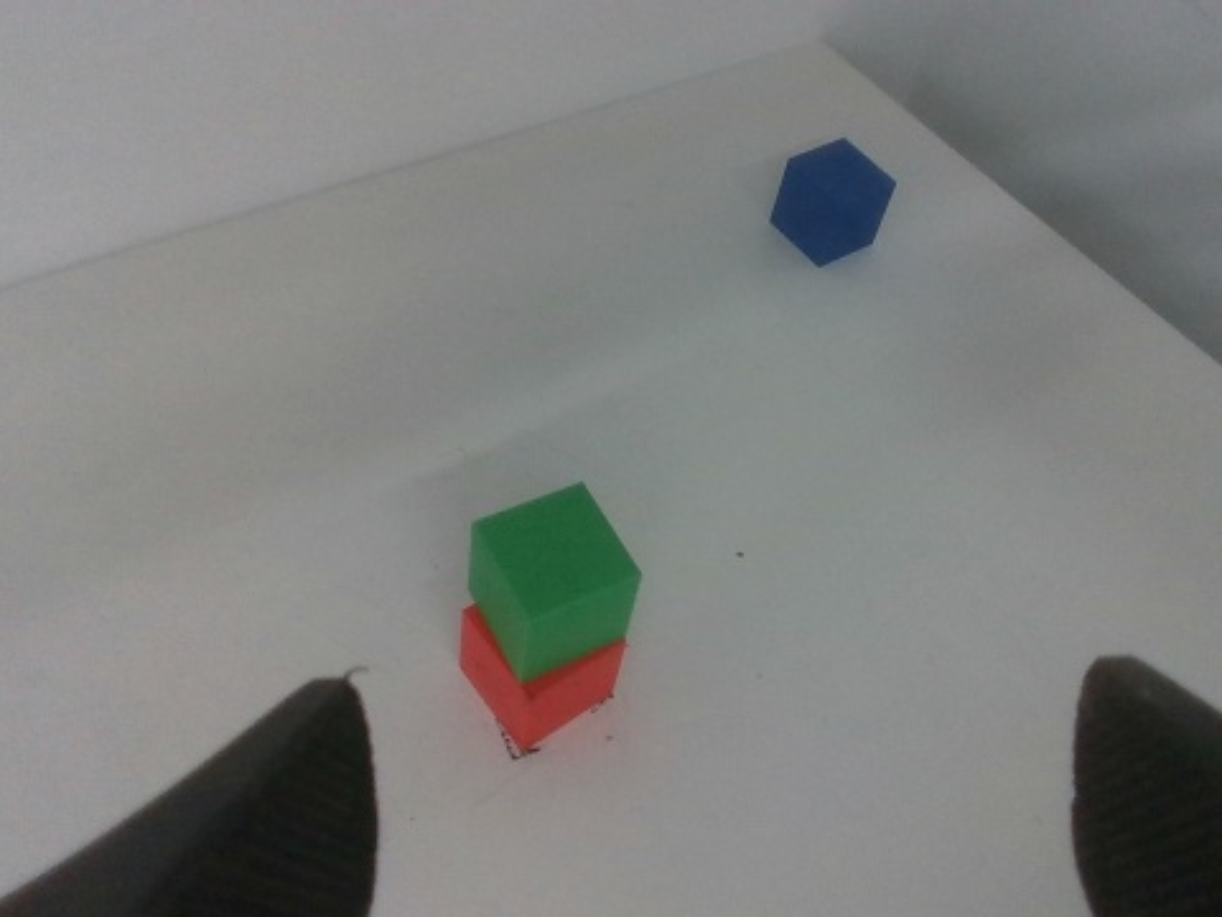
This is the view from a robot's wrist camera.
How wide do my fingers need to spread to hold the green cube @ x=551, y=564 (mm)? The green cube @ x=551, y=564: about 63 millimetres.
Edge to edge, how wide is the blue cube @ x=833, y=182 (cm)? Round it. I'd put it at 7 centimetres.
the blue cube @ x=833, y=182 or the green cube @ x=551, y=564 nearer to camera The closer one is the green cube.
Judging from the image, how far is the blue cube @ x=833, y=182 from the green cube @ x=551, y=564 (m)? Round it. approx 0.37 metres
